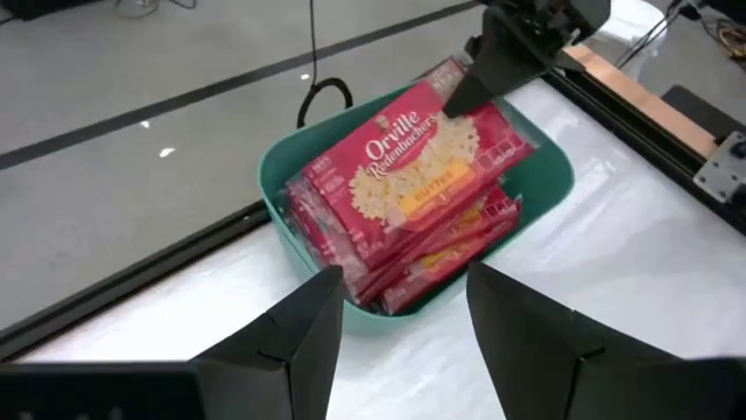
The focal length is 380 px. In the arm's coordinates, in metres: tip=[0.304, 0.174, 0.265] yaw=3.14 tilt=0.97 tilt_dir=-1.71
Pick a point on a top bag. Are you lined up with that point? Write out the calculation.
Top bag: at (408, 163)
Where the gripper would land if it went straight down: (330, 409)
Gap right in the image ≈ 0.043 m
Gap up in the image ≈ 0.170 m
Image right, in the arm's axes = (cos(yaw), sin(yaw)) = (cos(3.14), sin(3.14)) = (-1.000, 0.002)
Image up, in the arm's axes = (-sin(yaw), cos(yaw)) = (-0.002, -1.000)
Move = gap right × image right + gap up × image up = 0.043 × (-1.000, 0.002) + 0.170 × (-0.002, -1.000) = (-0.043, -0.170) m
Target = tip + move = (0.304, 0.174) + (-0.043, -0.170) = (0.261, 0.004) m
Length of the move = √((-0.043)² + (-0.170)²) = 0.175 m
Lined up (within 0.02 m)? 0.175 ≥ 0.02, so no
